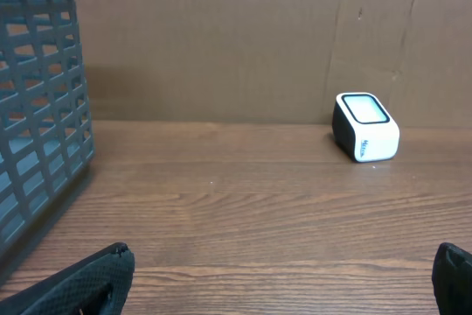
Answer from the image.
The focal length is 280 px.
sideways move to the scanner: 150 mm right.
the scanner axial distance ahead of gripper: 389 mm.
